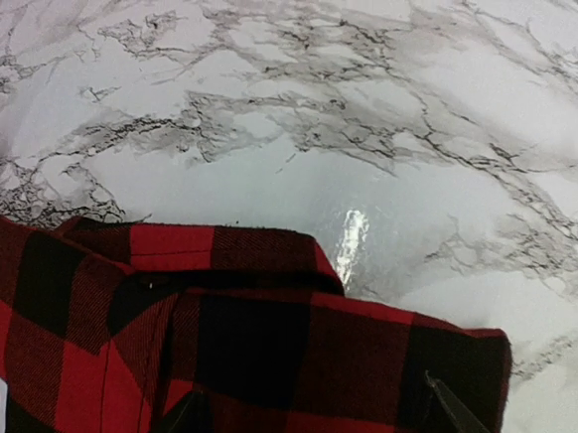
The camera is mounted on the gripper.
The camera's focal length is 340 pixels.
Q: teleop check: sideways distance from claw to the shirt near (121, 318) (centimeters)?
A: 6.7 left
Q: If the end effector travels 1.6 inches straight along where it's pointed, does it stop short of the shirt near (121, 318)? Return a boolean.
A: False
